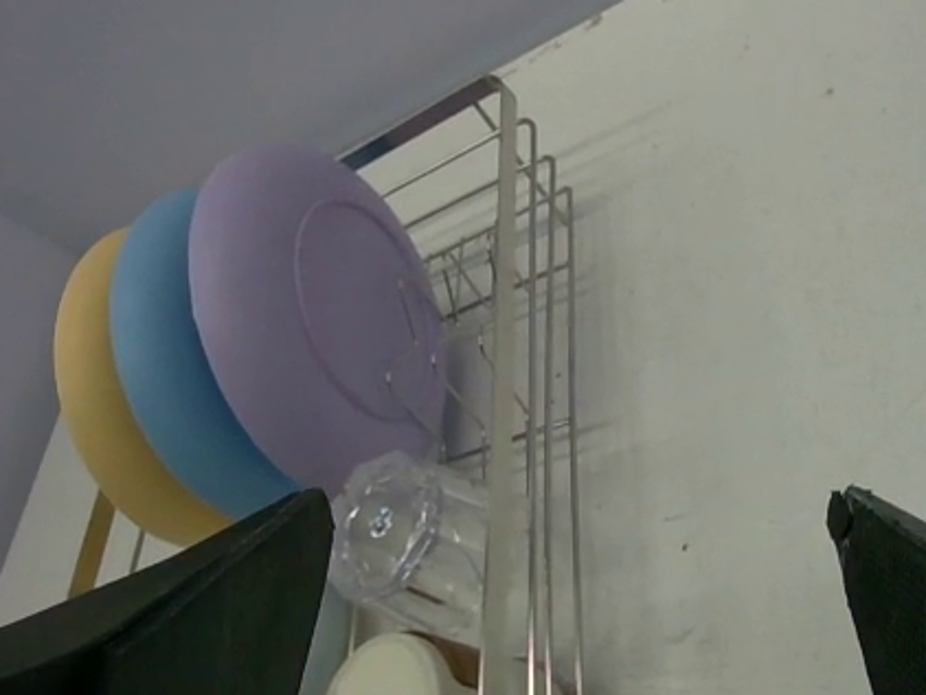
Prompt: If the blue plate located at x=183, y=415 were dragged vertically to the bottom of the photo, would the bottom-right quarter contain it?
Response: no

Prompt: Compared with the right side of the image, does the left side show more or less of the purple plate located at x=319, y=327?
Response: more

Prompt: To keep the purple plate located at x=319, y=327 in the shot while discarding one half, right or left, which half goes?
Response: right

